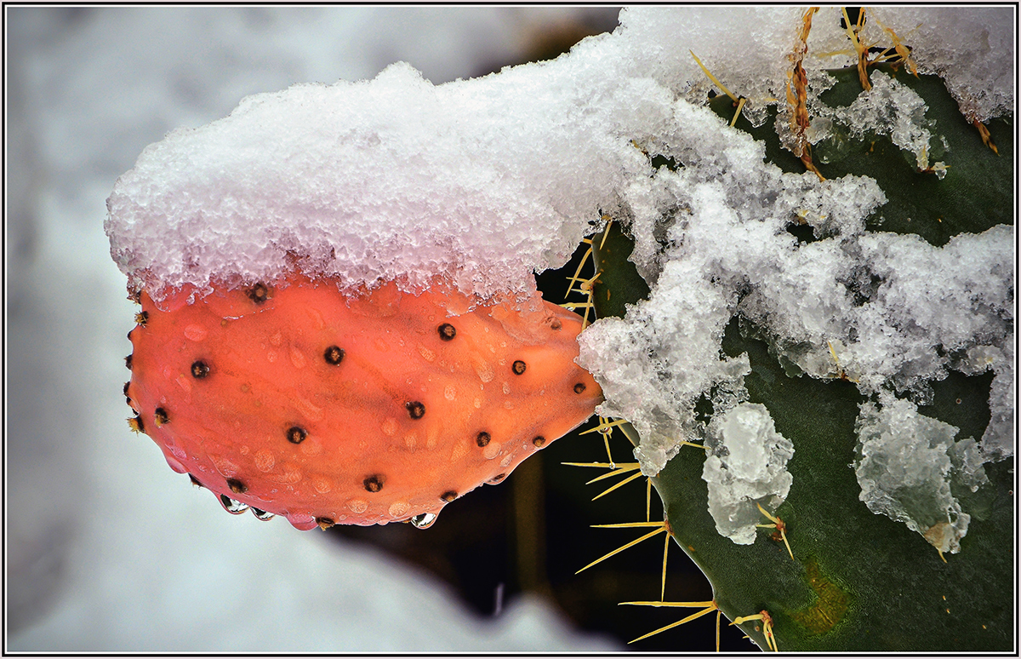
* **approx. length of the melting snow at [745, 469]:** 21 mm
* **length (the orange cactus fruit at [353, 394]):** 65 mm
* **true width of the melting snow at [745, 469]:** 13 mm
